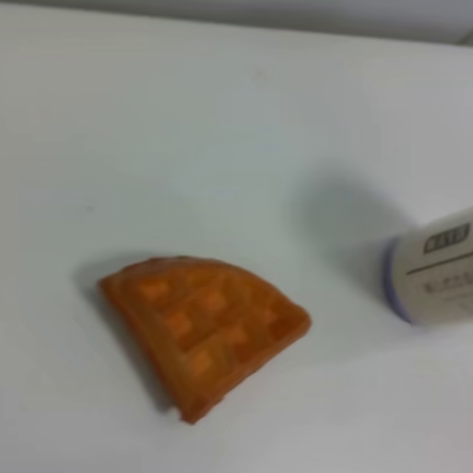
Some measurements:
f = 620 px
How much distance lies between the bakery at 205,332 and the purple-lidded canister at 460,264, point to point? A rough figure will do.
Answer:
about 136 mm
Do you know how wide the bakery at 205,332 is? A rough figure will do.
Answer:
about 71 mm
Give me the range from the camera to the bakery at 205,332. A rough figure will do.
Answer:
about 295 mm
